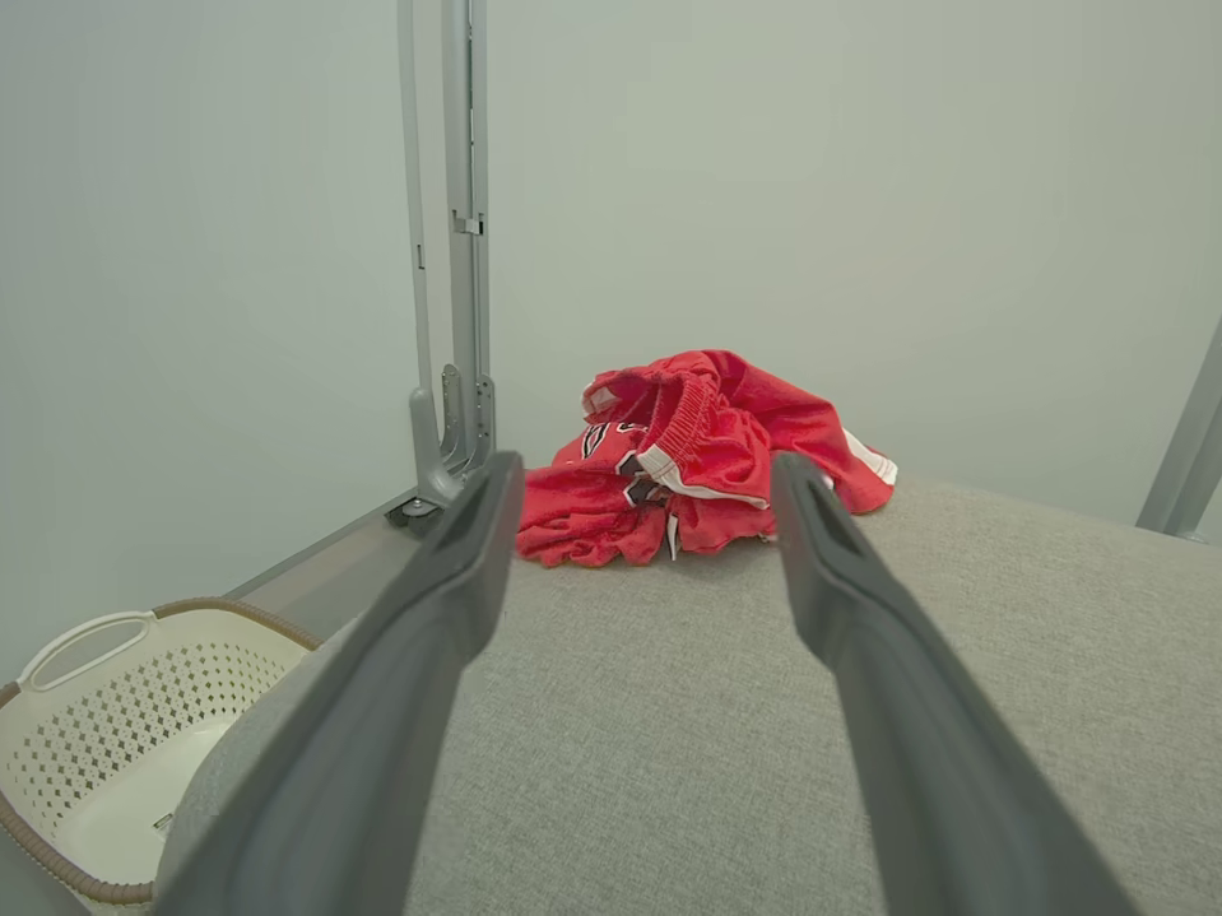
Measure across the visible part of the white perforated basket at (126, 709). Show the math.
Physical span ≈ 26.6 cm
Endpoints: (33, 856), (197, 599)
Apparent span = √((197 - 33)² + (856 - 599)²) = 305 px
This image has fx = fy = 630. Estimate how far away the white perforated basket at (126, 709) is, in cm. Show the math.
Depth = focal length × physical span / apparent span = 630 × 26.6 / 305 = 54.9 cm
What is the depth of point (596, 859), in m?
0.240
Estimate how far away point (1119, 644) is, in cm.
34.0
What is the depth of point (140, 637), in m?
0.620
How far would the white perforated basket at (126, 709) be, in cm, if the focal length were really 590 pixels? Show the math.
Depth = focal length × physical span / apparent span = 590 × 26.6 / 305 = 51.5 cm
